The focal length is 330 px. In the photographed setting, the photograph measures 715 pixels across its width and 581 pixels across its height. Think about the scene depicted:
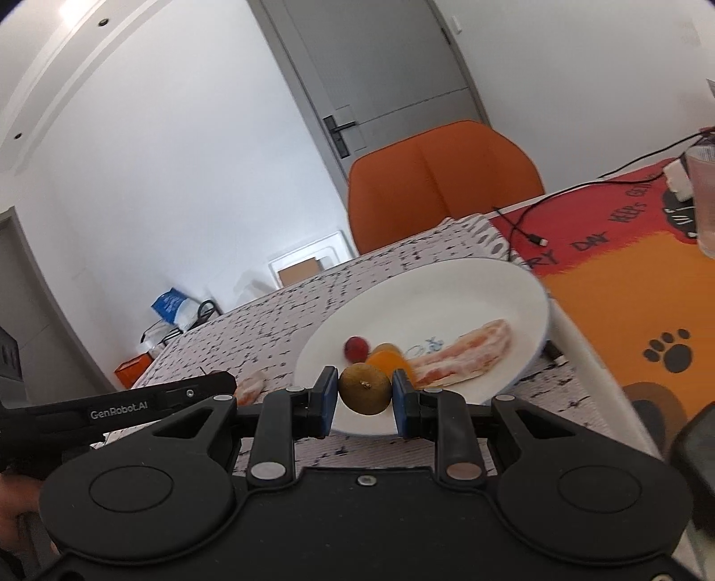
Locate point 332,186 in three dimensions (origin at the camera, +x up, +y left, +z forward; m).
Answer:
(0.570, 0.182, 1.670)

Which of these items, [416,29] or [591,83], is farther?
[416,29]

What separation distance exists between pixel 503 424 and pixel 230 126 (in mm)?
1895

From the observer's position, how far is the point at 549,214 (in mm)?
420

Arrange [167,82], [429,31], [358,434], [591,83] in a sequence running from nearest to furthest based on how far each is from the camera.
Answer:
1. [358,434]
2. [591,83]
3. [429,31]
4. [167,82]

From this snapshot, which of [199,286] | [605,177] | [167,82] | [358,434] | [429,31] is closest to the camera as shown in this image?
[358,434]

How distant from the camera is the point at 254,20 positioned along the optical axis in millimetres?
1252

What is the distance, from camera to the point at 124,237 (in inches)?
70.13

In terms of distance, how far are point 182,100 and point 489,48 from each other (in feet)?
5.265

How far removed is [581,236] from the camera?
1.098 feet

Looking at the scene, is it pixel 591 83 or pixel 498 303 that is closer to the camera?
pixel 498 303

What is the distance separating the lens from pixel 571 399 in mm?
168

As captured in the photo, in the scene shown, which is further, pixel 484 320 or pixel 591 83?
pixel 591 83

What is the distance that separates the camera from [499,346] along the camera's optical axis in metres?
0.217

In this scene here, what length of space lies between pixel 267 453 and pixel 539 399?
0.180 m

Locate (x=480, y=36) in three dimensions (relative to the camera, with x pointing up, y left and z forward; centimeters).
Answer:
(109.2, -47.9, 103.4)

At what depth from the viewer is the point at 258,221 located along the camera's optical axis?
5.770 feet

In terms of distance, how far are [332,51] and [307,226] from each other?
0.962m

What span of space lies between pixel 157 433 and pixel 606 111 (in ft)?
3.303

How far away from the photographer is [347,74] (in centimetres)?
140.8

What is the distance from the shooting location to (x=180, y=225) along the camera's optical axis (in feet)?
5.799

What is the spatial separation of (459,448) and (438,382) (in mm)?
159

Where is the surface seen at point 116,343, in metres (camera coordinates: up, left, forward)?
(-0.393, 2.037, 2.139)
